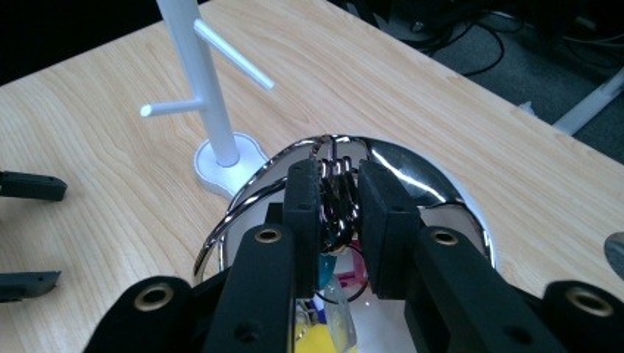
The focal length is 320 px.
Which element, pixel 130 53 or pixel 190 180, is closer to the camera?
pixel 190 180

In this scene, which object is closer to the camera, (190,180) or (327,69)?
(190,180)

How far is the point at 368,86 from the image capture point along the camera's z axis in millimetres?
347

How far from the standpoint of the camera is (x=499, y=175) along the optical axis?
0.28 meters

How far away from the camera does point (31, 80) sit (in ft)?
1.18

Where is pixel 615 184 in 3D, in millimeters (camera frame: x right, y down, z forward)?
(262, 7, 274)

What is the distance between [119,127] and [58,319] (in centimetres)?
18.0

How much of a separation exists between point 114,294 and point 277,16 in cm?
36.9

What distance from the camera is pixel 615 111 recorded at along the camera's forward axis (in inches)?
48.26

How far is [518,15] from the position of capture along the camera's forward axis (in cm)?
158.0

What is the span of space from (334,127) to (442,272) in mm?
263

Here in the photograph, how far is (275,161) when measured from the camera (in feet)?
0.56

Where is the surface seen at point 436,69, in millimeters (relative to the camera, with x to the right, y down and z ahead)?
(142, -121, 362)

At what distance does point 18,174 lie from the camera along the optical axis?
24.3cm

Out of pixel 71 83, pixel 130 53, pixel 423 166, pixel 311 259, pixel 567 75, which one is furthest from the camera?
pixel 567 75

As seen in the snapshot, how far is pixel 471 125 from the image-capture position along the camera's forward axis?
12.35 inches

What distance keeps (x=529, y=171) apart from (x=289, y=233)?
0.951ft
